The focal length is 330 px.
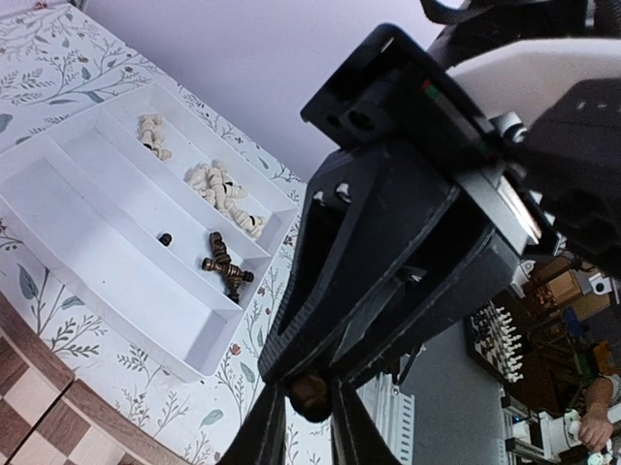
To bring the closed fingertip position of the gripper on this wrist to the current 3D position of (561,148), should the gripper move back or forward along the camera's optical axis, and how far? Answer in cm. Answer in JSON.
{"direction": "back", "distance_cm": 5.2}

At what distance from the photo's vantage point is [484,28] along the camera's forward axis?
0.103 metres

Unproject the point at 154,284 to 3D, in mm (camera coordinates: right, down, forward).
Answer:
(-142, 52, 282)

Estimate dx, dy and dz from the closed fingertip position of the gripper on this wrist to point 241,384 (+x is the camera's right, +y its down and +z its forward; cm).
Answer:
(-6.3, 9.6, 19.2)

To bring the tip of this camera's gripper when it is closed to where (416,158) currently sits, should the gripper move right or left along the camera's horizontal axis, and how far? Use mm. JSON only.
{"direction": "right", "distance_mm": 26}

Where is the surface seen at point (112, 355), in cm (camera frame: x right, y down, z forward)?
(-15.8, 10.3, 22.2)

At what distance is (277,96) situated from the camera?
1.678 feet

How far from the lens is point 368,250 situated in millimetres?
81

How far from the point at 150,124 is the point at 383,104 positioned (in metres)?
0.378

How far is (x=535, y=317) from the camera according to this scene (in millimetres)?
3048

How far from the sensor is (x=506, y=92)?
0.223 feet

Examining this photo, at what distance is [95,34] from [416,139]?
0.568 m

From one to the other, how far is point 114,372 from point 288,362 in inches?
8.26

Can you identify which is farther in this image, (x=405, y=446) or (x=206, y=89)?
(x=206, y=89)

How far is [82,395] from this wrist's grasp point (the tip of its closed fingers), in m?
0.183

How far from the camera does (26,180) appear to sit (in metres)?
0.232

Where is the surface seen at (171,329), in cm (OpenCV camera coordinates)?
(-12.1, 9.1, 26.8)

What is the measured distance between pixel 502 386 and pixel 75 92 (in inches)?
40.11

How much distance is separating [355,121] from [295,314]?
0.193 ft

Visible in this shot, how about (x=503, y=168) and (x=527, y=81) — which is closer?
(x=527, y=81)

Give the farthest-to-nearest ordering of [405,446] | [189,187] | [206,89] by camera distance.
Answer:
[206,89] > [405,446] > [189,187]

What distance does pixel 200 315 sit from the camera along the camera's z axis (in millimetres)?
297

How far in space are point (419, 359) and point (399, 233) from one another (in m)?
0.492

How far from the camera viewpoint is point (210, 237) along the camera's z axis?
348 mm

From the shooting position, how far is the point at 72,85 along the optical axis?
32.1 cm

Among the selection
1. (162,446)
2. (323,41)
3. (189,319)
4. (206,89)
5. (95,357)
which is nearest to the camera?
(162,446)

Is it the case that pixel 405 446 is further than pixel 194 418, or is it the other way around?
pixel 405 446
